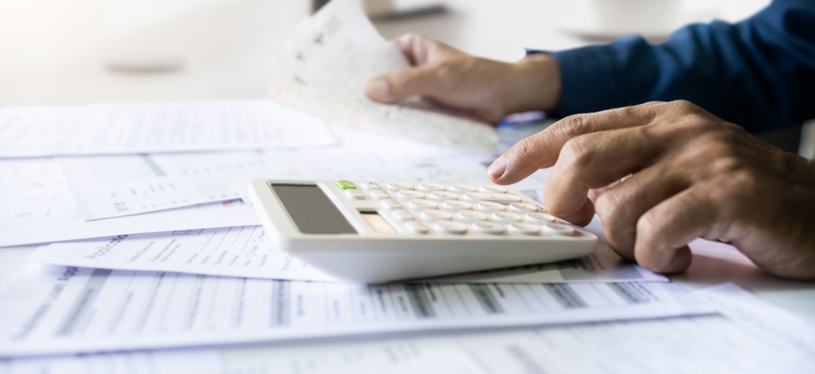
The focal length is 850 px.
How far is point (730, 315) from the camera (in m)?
0.36
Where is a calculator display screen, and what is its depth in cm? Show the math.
Pixel: (312, 209)
Opposite edges: (272, 184), (358, 232)
Size in the image = sqrt((358 - 272)^2 + (232 - 184)^2) = 98 px
Physical size ≈ 4.5 cm
Distance = focal length * physical size / size in the image = 850 * 4.5 / 98 = 39.0 cm
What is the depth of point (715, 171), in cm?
37.1
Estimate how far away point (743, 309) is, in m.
0.36
